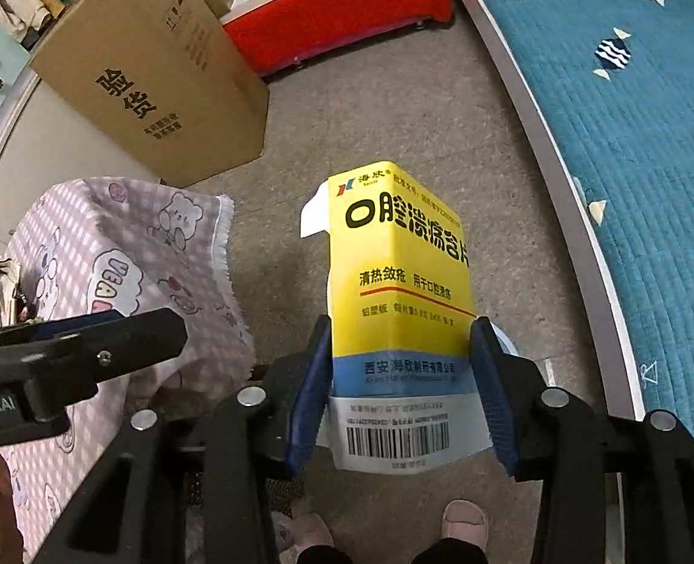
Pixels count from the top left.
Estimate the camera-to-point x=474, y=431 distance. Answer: 10.8 cm
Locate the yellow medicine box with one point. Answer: x=400, y=272
